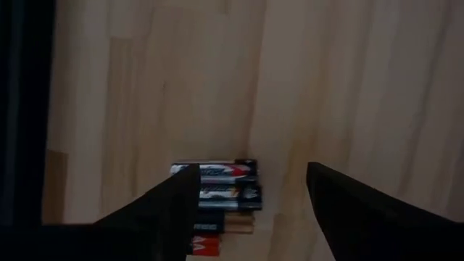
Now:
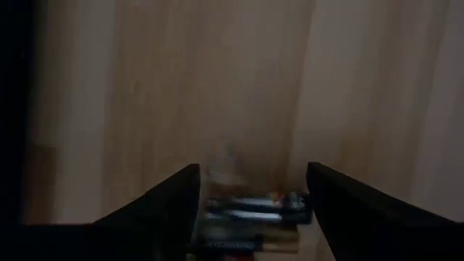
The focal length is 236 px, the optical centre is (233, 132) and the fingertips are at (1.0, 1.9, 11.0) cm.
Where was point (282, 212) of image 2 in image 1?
[238, 201]
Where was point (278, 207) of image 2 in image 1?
[235, 198]
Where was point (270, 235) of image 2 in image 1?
[230, 219]
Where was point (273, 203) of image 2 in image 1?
[231, 193]
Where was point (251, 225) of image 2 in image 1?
[215, 210]
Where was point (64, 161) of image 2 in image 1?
[73, 165]
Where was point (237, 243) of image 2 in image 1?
[204, 226]
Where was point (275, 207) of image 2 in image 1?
[233, 196]
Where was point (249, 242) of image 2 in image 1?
[213, 225]
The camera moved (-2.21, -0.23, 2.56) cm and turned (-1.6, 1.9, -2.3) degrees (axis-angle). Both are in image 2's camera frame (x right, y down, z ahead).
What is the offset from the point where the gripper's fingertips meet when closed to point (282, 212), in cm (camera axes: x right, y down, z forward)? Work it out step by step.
In image 1: (238, 201)
Lens distortion: small
Without the rotation = (238, 201) rotated by (1.6, -1.9, 2.3) degrees = (228, 194)
Parallax in x = 228 - 282 = -54 px
Pixels from centre = 228 - 233 = -5 px
Depth = (focal length * move right - pixels from centre * move ahead) / parallax = (236 * (-2.21) - (-5) * 2.56) / (-54) = (-521.56 - (-12.8)) / (-54) = -508.76 / (-54) = 9.4 cm
Right of the camera = (x - centre x) * depth / focal length = (282 - 233) * 9.4 / 236 = 2.0 cm
Down from the camera = (y - centre y) * depth / focal length = (212 - 132) * 9.4 / 236 = 3.2 cm
From the fingertips = (right, down, depth) - fingertips = (2.0, 3.2, 9.4) - (1.0, 1.9, 11.0) = (1.0, 1.3, -1.6) cm
Between the fingers? yes
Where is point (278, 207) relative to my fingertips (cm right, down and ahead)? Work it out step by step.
In image 1: (235, 198)
Lens distortion: small
Without the rotation = (235, 198) rotated by (1.6, -1.9, 2.3) degrees = (225, 191)
Parallax in x = 225 - 278 = -53 px
Pixels from centre = 225 - 233 = -8 px
Depth = (focal length * move right - pixels from centre * move ahead) / parallax = (236 * (-2.21) - (-8) * 2.56) / (-53) = (-521.56 - (-20.48)) / (-53) = -501.08 / (-53) = 9.5 cm
Right of the camera = (x - centre x) * depth / focal length = (278 - 233) * 9.5 / 236 = 1.8 cm
Down from the camera = (y - centre y) * depth / focal length = (207 - 132) * 9.5 / 236 = 3.0 cm
From the fingertips = (right, down, depth) - fingertips = (1.8, 3.0, 9.5) - (1.0, 1.9, 11.0) = (0.8, 1.1, -1.5) cm
Between the fingers? yes
